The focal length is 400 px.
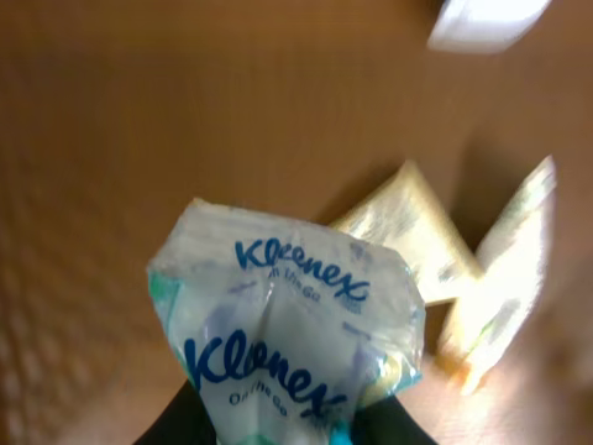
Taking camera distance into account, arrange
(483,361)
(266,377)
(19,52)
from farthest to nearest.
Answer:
1. (483,361)
2. (19,52)
3. (266,377)

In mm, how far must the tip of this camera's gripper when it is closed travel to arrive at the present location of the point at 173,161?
321

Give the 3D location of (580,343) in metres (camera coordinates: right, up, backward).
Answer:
(0.320, -0.136, -0.455)

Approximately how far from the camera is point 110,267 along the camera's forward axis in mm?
373

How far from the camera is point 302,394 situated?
7.0 centimetres

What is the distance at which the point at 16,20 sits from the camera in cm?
35.6

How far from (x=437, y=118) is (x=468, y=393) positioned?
0.975ft

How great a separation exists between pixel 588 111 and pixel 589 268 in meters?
0.18

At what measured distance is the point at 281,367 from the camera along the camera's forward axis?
7.1cm

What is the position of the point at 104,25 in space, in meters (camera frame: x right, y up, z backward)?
(-0.180, 0.184, -0.368)

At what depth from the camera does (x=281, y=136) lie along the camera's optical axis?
0.40m

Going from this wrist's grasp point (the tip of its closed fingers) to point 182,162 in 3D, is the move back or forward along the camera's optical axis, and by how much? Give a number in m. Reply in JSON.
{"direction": "forward", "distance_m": 0.287}

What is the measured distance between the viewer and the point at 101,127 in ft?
1.21

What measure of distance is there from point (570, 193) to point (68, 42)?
0.54 metres

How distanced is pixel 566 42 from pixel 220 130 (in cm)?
39.2

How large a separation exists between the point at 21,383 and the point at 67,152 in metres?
0.22

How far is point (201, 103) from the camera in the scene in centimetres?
38.4

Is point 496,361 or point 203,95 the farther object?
point 496,361

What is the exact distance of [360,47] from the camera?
0.41m

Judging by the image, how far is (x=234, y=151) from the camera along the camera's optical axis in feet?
1.28

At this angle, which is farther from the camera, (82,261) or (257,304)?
(82,261)

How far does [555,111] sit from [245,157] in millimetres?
345

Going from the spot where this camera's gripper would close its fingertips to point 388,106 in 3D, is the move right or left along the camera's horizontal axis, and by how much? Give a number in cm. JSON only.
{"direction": "right", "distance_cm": 9.7}

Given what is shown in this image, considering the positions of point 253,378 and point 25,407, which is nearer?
point 253,378

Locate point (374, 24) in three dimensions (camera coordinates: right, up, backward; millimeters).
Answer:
(80, 202, -409)

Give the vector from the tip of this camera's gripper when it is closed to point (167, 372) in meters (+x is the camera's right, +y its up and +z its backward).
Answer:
(-0.122, -0.111, -0.289)

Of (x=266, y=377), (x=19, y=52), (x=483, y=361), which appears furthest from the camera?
(x=483, y=361)
